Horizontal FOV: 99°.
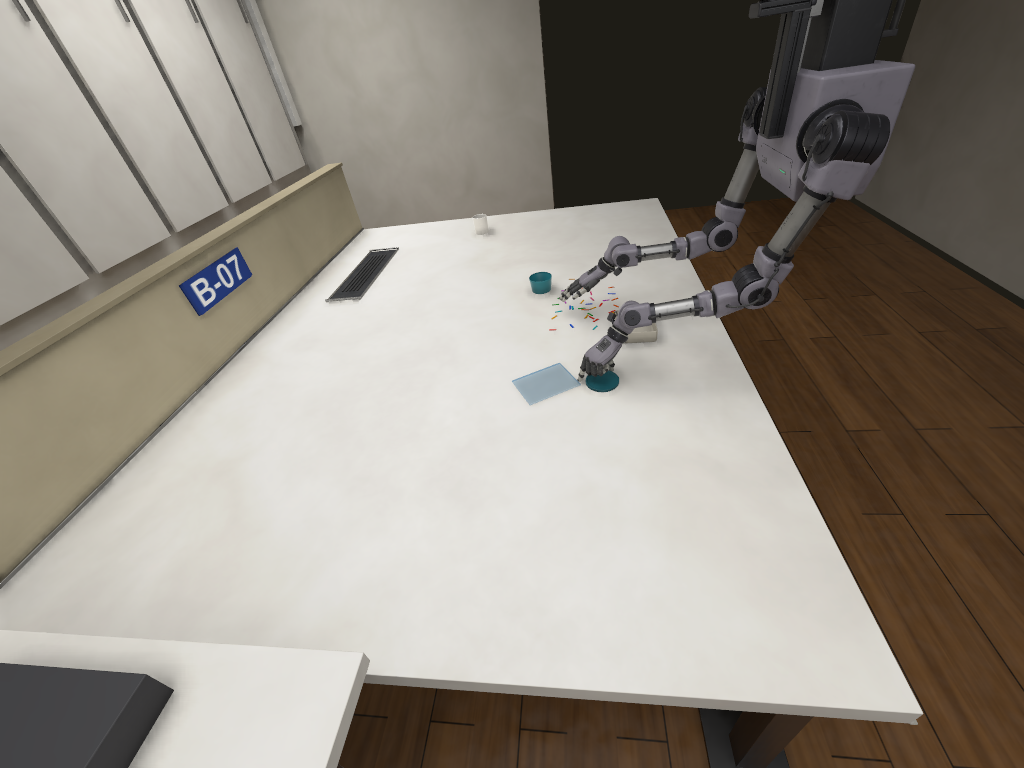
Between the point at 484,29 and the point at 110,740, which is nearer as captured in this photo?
the point at 110,740

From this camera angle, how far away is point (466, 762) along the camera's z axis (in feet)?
4.134

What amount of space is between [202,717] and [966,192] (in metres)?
4.484

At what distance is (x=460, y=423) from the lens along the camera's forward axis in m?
1.318

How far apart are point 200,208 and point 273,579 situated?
2846 mm

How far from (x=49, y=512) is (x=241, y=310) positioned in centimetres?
96.9

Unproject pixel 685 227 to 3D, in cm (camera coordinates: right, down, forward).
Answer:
(161.9, -146.1, 408.7)

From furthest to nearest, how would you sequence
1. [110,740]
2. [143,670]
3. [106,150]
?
[106,150] → [143,670] → [110,740]

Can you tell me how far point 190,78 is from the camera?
2.808 meters

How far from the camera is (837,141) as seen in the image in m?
0.844

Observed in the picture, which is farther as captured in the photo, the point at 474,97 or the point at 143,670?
the point at 474,97

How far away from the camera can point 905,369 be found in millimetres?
2253

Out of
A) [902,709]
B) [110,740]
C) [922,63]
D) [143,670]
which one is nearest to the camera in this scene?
[110,740]

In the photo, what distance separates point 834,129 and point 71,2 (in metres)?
3.377

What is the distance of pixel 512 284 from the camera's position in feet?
6.589

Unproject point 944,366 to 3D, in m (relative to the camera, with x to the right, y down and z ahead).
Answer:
(2.204, -0.089, 2.232)

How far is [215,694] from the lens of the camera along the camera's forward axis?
1.903 ft

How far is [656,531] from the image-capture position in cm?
95.8

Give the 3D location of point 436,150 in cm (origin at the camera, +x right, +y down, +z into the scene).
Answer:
(-67.5, -208.6, 391.3)

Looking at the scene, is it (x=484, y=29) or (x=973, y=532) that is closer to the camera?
(x=973, y=532)

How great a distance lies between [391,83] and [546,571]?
161.23 inches

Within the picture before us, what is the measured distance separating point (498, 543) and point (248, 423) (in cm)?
99.8

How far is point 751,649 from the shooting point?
29.98 inches
